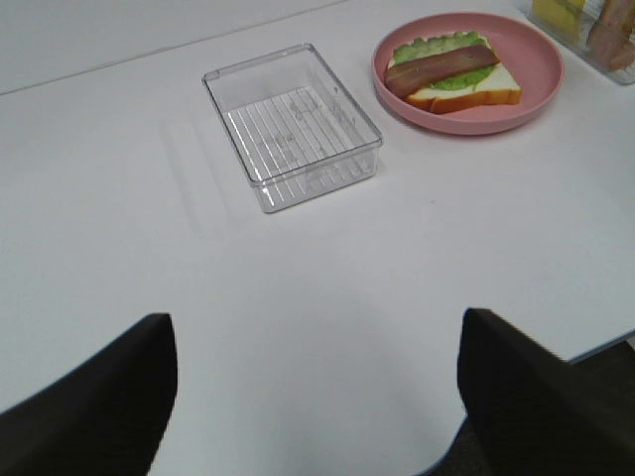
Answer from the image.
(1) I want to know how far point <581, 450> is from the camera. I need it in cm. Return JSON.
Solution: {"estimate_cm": 7.1}
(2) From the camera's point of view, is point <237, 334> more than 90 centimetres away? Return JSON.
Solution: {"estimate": false}
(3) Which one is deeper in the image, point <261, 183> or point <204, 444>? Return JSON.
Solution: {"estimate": "point <261, 183>"}
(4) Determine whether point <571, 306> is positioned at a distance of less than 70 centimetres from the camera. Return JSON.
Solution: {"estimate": true}
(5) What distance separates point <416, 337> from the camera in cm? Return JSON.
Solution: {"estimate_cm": 38.2}
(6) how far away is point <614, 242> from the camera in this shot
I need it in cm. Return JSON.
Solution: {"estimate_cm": 42.6}
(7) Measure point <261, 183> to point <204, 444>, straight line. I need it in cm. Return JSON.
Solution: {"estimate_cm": 21.4}
